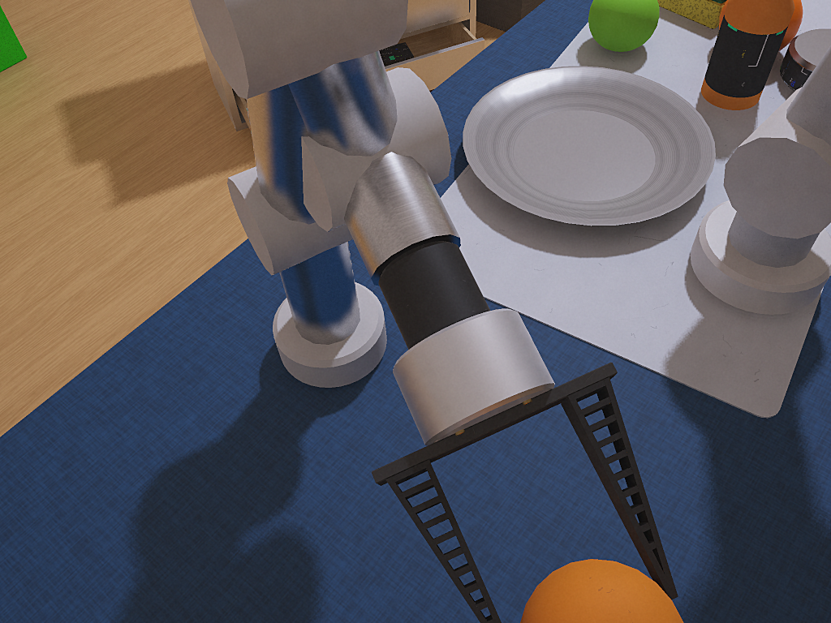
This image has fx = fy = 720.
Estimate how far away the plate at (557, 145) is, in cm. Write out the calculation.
True size ≈ 23.0 cm
Edges: (463, 145), (714, 145)
Size in the image = 714 - 463 = 251 px
Depth = focal length * true size / size in the image = 720 * 23.0 / 251 = 66.0 cm
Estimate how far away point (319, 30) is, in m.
0.273
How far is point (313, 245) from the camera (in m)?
0.436
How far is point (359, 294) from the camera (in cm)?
55.7
